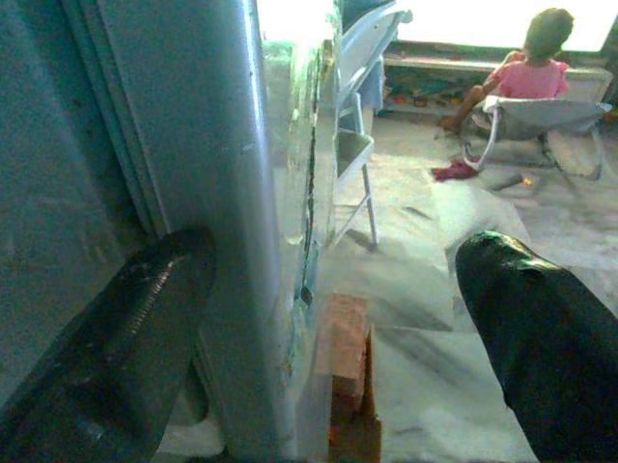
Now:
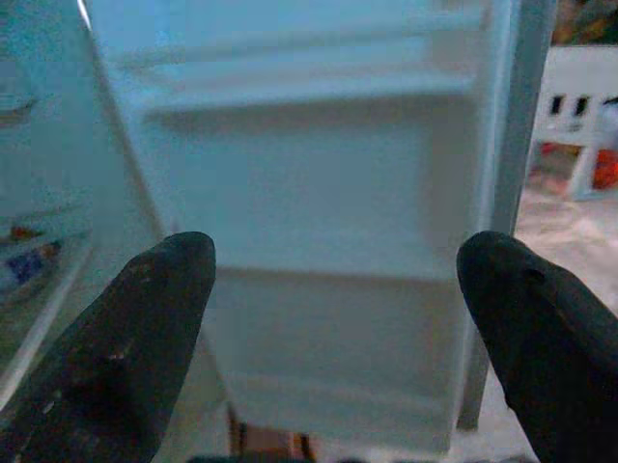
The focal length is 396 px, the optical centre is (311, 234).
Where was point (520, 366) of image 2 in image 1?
on the gripper
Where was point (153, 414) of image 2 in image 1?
on the gripper
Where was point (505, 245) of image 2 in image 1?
on the gripper
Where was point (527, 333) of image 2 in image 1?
on the gripper
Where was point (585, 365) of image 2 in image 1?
on the gripper
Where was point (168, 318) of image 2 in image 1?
on the gripper
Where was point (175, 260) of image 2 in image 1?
on the gripper
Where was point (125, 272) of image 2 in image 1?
on the gripper
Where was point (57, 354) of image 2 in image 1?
on the gripper
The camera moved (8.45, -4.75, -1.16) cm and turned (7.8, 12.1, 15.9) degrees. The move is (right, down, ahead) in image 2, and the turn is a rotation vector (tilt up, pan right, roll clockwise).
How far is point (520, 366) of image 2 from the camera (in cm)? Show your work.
Same point in image 1: it moves with the camera, so can't triangulate
Depth by eye: about 7.5 cm
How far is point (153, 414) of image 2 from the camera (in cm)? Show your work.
Same point in image 1: it moves with the camera, so can't triangulate
Depth by eye: about 7.0 cm
